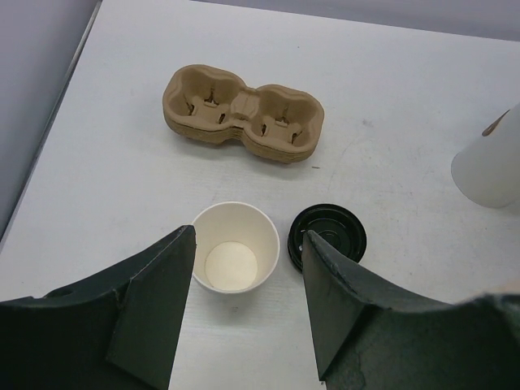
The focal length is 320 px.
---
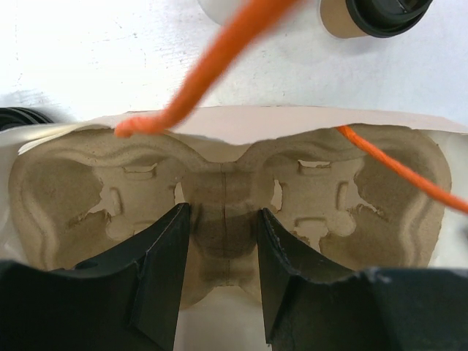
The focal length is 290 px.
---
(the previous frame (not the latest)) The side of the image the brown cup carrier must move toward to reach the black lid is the right.
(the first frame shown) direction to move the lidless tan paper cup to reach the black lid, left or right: right
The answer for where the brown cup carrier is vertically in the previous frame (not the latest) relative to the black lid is up.
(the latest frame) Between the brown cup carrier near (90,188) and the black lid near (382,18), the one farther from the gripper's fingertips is the black lid.
